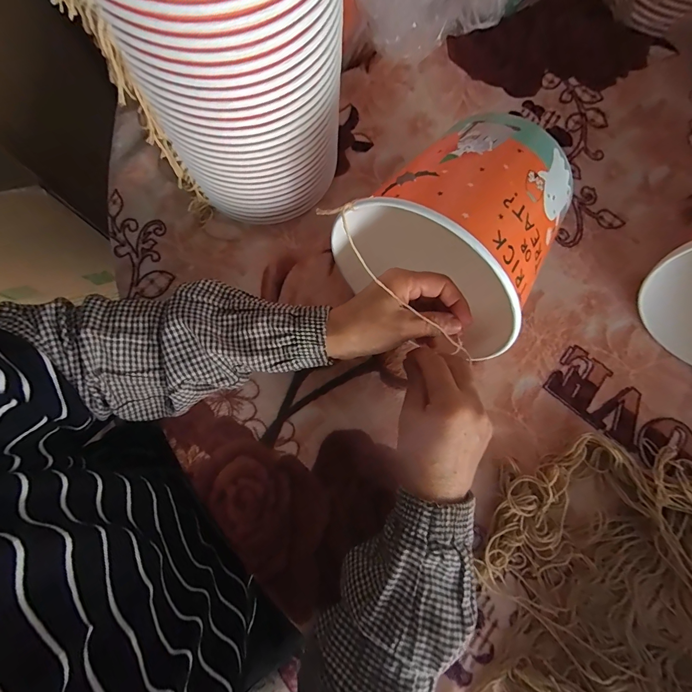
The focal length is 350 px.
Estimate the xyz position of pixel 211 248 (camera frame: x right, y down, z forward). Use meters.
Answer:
(-0.141, -0.102, 0.363)

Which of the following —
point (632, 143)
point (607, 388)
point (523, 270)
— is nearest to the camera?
point (523, 270)

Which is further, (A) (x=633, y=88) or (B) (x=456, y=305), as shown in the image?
(A) (x=633, y=88)

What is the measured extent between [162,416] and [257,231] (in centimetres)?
20.9

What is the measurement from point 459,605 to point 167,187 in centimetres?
46.0

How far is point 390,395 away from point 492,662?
24.2cm

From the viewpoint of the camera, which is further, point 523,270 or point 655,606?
point 655,606

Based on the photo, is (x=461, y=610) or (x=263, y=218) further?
(x=263, y=218)

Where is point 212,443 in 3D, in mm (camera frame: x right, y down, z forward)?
(-125, 92, 327)

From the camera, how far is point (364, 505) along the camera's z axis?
0.323 metres

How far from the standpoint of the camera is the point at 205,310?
286 millimetres

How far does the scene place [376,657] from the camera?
24.8 centimetres

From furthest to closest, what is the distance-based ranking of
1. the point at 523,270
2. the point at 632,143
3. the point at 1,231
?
the point at 1,231 → the point at 632,143 → the point at 523,270

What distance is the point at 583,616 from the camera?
303 mm

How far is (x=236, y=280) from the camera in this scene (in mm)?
356

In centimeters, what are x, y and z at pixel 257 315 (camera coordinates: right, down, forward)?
(-7.3, -2.5, 28.5)

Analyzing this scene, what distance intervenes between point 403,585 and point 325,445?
12.9cm

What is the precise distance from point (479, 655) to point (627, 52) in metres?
0.686

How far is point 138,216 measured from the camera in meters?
0.367

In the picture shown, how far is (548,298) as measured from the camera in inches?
14.43

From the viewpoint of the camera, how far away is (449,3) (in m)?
0.382

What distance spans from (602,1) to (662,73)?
122 millimetres

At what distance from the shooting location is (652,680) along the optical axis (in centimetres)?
26.6
